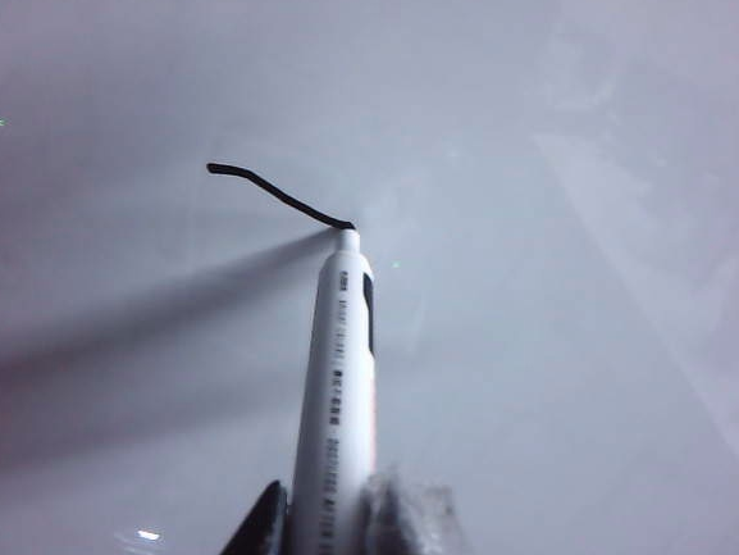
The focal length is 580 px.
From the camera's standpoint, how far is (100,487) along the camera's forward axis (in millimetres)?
248

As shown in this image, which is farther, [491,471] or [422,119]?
[491,471]

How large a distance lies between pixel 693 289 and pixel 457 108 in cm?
9.8

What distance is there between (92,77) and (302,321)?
96 mm

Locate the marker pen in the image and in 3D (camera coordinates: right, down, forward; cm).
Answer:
(338,399), at (-0.6, 2.5, 11.9)

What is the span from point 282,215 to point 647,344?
0.129 meters

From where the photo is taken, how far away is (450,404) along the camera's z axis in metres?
0.212

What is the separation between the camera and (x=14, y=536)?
26.9 centimetres

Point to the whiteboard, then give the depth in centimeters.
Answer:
(585, 347), 19.8 centimeters

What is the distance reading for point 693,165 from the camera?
0.171 m

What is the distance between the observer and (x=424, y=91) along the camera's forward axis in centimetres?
16.2

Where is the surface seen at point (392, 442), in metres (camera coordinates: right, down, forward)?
(0.009, 0.063, 0.223)

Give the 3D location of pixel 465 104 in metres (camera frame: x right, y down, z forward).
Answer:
(0.027, -0.049, 0.163)

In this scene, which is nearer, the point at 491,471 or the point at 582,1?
the point at 582,1

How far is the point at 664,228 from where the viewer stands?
0.178 meters

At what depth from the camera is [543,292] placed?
0.620 feet

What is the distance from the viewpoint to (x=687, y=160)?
0.560ft

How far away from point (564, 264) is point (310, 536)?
0.124 metres

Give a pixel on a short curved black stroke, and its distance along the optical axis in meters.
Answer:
[279, 195], 0.178 meters

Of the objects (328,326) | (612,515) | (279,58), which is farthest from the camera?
(612,515)
